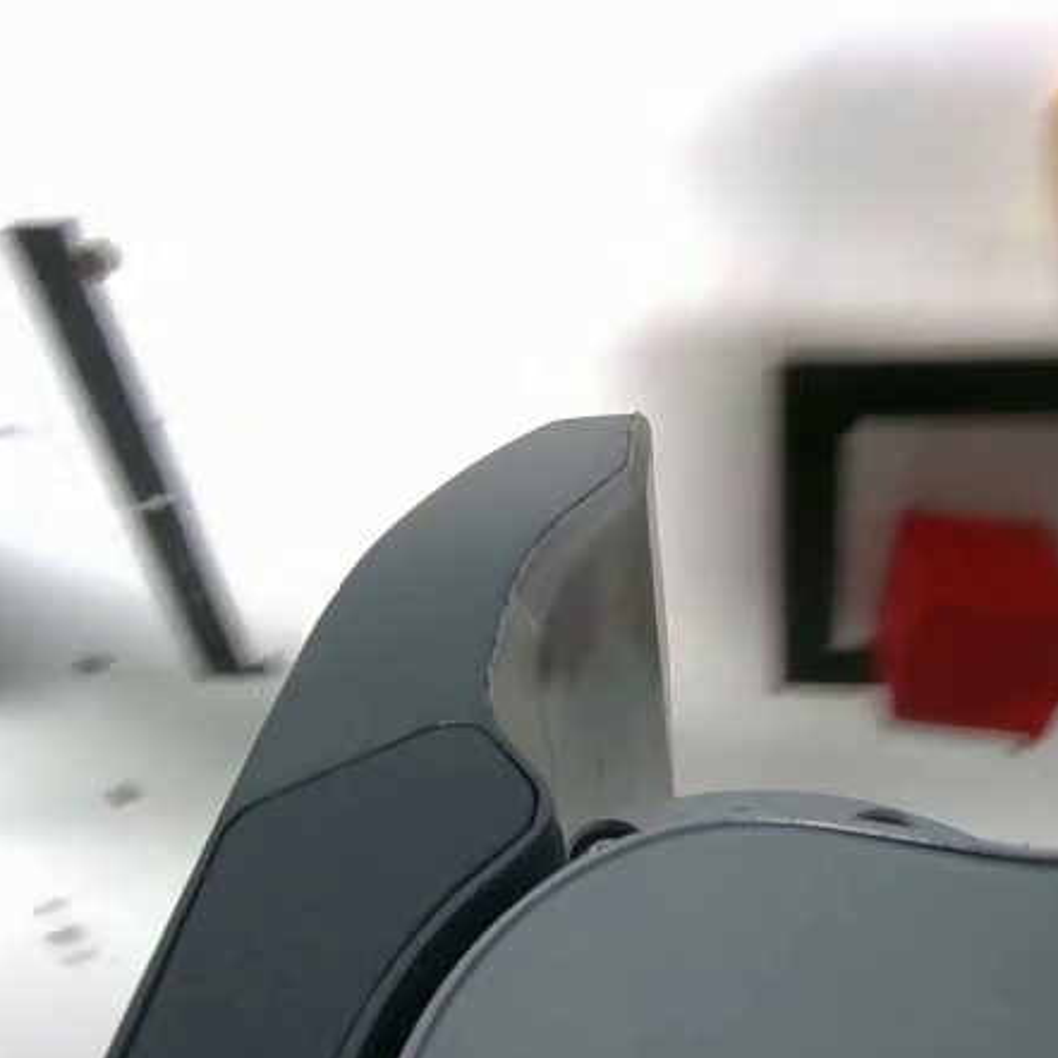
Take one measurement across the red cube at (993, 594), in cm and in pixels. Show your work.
True size ≈ 5.1 cm
Opposite edges: (975, 726), (1004, 522)
Size in the image = sqrt((1004 - 975)^2 + (726 - 522)^2) = 206 px
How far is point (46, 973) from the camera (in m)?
0.434
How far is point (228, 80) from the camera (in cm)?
20.5
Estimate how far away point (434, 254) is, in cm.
22.1
